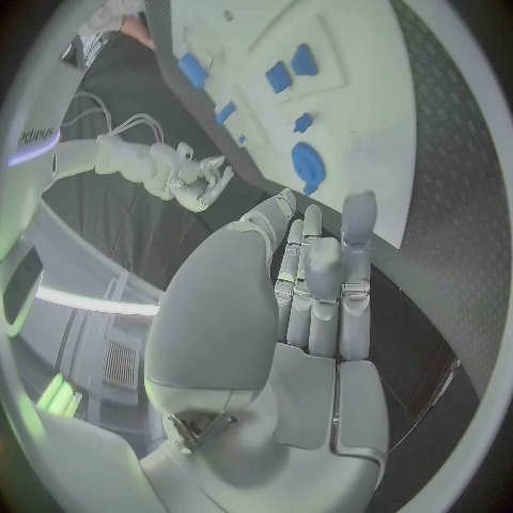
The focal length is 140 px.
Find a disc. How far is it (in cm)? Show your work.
Position in the image: (308, 166)
Opposite edges: (299, 144), (317, 185)
Size in the image = √((317 - 299)² + (185 - 144)²) = 45 px
True size ≈ 5.7 cm
Depth = focal length × true size / size in the image = 140 × 5.7 / 45 = 17.7 cm
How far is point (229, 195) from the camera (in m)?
1.244
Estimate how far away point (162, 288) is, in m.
1.204
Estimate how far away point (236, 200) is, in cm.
128.7
